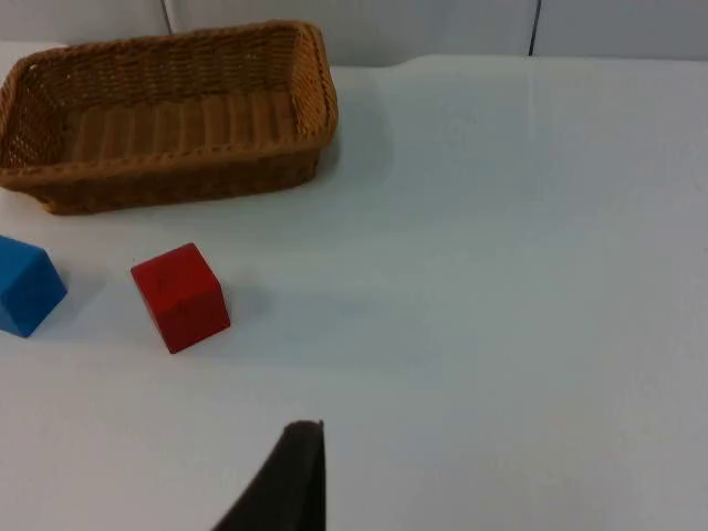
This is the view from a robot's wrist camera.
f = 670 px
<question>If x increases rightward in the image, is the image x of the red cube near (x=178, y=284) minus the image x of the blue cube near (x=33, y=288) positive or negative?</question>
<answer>Positive.</answer>
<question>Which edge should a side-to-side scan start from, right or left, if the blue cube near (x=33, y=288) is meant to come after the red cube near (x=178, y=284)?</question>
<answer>Right.</answer>
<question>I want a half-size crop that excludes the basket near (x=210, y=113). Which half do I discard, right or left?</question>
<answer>Left.</answer>
